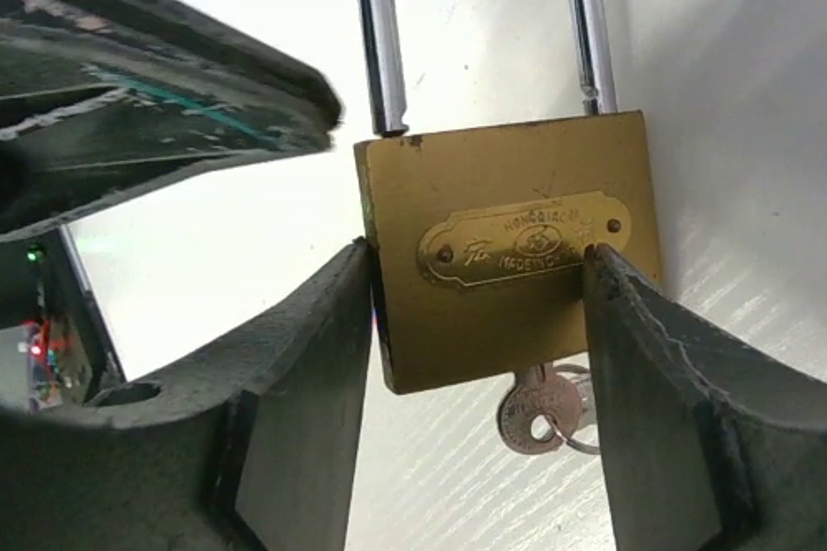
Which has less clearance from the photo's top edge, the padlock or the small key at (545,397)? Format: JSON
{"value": "the padlock"}

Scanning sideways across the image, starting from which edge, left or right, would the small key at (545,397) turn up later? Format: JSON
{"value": "left"}

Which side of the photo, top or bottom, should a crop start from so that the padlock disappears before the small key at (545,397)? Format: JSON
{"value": "top"}

